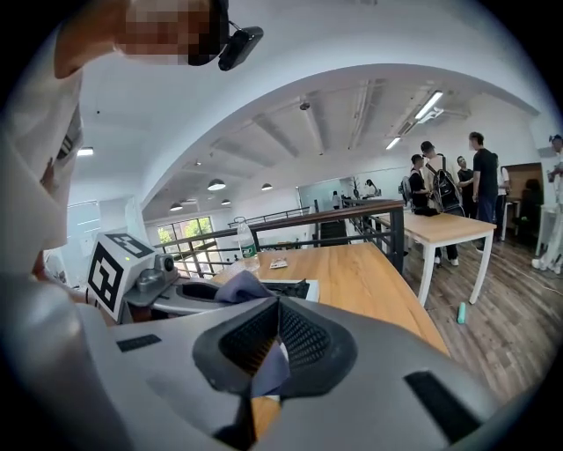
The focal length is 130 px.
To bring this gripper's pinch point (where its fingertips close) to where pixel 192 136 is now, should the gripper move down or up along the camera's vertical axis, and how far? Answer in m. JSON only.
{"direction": "up", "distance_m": 1.214}

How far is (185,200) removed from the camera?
15.438ft

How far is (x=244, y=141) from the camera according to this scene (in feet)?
11.202

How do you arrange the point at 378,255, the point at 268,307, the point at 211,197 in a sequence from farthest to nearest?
the point at 211,197, the point at 378,255, the point at 268,307

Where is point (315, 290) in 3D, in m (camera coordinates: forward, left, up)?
(0.359, -0.097, -0.175)

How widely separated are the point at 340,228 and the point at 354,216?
458.9 cm

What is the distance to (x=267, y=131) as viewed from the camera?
3191 mm

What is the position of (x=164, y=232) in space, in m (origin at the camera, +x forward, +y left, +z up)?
(4.481, 4.905, -0.135)

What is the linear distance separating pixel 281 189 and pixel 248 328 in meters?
6.346

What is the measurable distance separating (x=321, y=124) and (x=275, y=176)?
9.875 feet

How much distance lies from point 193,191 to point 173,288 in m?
6.221

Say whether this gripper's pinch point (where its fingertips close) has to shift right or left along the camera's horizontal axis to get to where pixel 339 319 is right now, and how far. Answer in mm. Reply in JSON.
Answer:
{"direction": "right", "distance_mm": 40}

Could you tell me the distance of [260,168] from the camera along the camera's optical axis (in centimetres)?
549.4

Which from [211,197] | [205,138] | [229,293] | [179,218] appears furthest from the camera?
[211,197]

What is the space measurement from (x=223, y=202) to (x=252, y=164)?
243.3cm

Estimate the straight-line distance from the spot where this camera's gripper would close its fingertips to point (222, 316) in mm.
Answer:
49

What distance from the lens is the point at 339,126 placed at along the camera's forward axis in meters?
3.399

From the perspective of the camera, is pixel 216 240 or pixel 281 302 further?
pixel 216 240

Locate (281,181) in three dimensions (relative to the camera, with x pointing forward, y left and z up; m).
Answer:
(5.875, -0.014, 2.232)

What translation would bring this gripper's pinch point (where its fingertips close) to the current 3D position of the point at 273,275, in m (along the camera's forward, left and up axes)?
(0.558, 0.037, -0.182)

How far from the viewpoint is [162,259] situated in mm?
131

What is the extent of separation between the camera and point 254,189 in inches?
247.79

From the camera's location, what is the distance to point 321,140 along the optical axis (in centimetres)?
420.4

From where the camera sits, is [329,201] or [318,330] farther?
[329,201]

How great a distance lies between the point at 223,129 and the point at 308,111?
2.628m

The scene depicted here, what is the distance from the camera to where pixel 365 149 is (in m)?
4.411

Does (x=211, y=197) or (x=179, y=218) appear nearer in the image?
(x=179, y=218)
